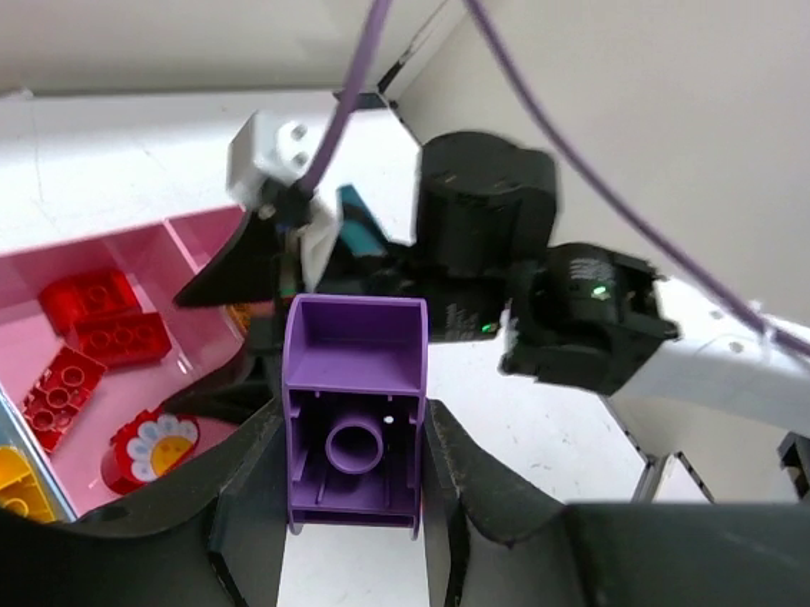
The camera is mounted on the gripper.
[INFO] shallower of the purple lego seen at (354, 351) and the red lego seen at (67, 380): purple lego
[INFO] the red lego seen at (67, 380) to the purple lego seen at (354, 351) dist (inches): 12.0
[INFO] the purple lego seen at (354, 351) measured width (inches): 1.2
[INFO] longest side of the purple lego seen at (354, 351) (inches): 2.1
